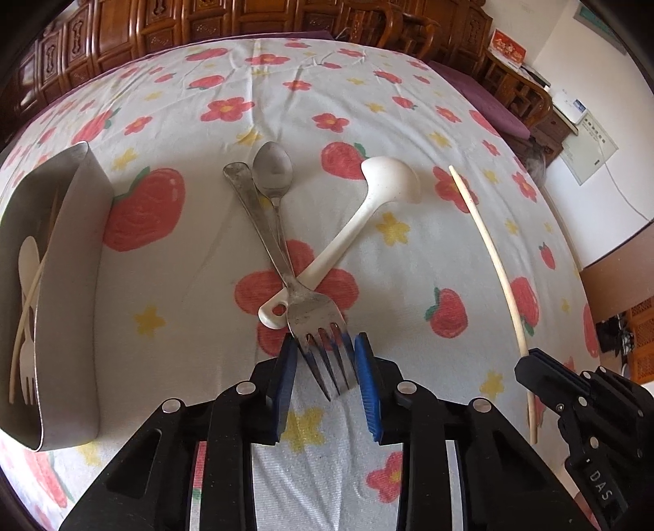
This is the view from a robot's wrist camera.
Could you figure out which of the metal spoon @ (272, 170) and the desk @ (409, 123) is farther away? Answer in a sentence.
As for the metal spoon @ (272, 170) and the desk @ (409, 123), the farther away is the desk.
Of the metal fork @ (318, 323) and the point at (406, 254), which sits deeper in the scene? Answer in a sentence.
Of the metal fork @ (318, 323) and the point at (406, 254), the more distant from the viewpoint is the point at (406, 254).
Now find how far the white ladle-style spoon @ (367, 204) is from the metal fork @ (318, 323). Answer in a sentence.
The real-world distance between the metal fork @ (318, 323) and the white ladle-style spoon @ (367, 204) is approximately 0.087 meters.
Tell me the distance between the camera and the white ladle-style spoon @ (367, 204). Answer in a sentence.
The camera sees the white ladle-style spoon @ (367, 204) at a depth of 0.160 meters.
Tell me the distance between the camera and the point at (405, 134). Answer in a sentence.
From the viewpoint of this photo, the point at (405, 134) is 0.229 meters away.
